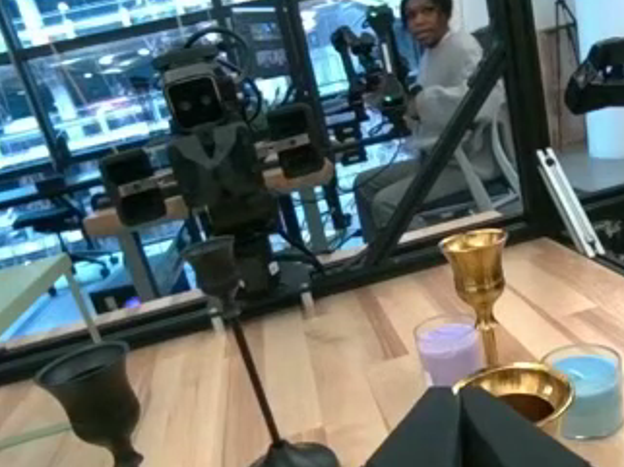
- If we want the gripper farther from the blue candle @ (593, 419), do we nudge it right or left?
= left
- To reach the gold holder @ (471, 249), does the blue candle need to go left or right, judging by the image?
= left
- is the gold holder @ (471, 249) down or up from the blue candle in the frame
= up
